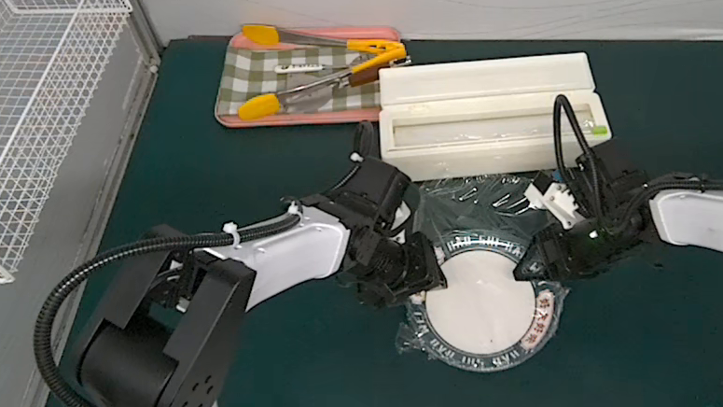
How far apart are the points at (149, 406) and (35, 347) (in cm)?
8.3
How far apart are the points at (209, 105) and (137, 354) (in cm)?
70.3
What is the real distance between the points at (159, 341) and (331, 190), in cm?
30.2
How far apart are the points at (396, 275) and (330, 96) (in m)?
0.424
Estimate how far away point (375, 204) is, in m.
0.759
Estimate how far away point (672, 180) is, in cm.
74.1
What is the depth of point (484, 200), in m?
1.012
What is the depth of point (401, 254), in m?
0.822
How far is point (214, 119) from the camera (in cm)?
110.5
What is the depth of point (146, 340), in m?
0.482
